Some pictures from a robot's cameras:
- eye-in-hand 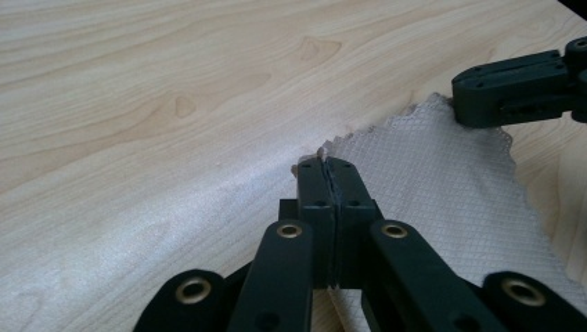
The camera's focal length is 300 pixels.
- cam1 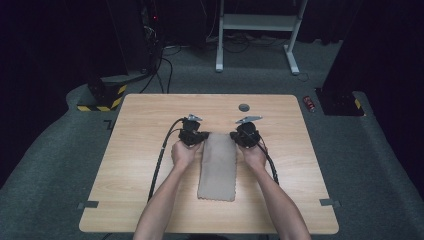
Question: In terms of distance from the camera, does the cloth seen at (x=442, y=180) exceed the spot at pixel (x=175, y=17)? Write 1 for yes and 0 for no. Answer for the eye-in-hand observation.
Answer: 0

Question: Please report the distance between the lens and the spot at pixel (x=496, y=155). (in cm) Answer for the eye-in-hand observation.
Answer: 17.6cm

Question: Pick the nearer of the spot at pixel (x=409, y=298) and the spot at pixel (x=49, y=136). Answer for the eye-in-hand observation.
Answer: the spot at pixel (x=409, y=298)

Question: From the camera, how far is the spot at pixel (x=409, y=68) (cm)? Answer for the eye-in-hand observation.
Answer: 22.7cm

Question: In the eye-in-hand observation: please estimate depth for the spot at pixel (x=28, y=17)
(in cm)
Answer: 18.0cm

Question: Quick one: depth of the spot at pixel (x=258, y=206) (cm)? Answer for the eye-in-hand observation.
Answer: 15.1cm

